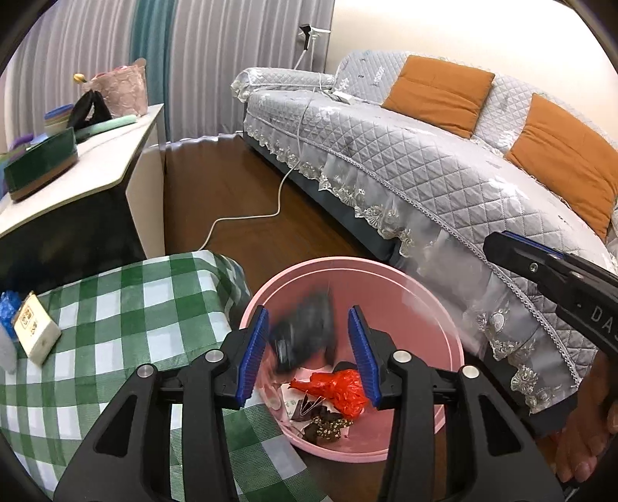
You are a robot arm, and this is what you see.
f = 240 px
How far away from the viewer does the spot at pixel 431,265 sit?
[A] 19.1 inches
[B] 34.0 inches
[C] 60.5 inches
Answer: [A] 19.1 inches
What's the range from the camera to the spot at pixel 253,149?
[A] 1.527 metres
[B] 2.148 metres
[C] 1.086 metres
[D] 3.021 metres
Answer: [A] 1.527 metres
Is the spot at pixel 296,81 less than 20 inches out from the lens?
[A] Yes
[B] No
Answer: [B] No
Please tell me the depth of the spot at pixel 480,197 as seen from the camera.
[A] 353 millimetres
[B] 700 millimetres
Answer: [A] 353 millimetres
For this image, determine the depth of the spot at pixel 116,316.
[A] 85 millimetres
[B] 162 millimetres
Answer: [B] 162 millimetres
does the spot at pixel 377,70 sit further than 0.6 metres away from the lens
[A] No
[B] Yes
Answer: [B] Yes
